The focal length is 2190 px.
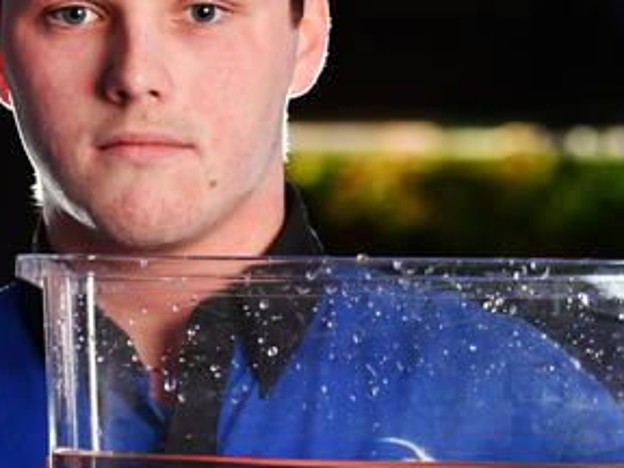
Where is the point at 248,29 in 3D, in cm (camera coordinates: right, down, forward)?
(-4, -12, 126)

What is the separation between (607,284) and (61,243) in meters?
0.41

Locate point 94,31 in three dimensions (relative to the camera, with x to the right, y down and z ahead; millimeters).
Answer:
(-122, -113, 1229)

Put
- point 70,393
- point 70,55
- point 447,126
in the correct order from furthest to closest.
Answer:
point 447,126, point 70,55, point 70,393

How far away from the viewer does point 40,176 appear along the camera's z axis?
1285 millimetres

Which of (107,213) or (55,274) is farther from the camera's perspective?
(107,213)

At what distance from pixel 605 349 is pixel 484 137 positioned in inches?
480

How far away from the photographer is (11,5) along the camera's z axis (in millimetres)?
1256

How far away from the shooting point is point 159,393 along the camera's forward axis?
999mm

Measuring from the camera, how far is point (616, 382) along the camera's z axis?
1.00m

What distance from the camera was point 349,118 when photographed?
1154 centimetres

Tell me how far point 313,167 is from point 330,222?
0.33 m

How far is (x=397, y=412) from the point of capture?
3.25ft

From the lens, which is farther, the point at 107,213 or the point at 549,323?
the point at 107,213

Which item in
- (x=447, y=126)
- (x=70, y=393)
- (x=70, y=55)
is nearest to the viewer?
(x=70, y=393)

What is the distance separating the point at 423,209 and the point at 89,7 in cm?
1145

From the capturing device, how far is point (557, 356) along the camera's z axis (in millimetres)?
1009

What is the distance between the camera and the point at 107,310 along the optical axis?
39.8 inches

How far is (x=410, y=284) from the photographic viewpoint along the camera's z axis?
1022 millimetres

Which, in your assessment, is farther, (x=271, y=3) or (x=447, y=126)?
(x=447, y=126)

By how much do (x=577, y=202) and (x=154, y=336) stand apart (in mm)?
11689

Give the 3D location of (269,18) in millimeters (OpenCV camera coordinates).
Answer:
(-25, -125, 1282)

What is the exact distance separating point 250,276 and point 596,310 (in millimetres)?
160
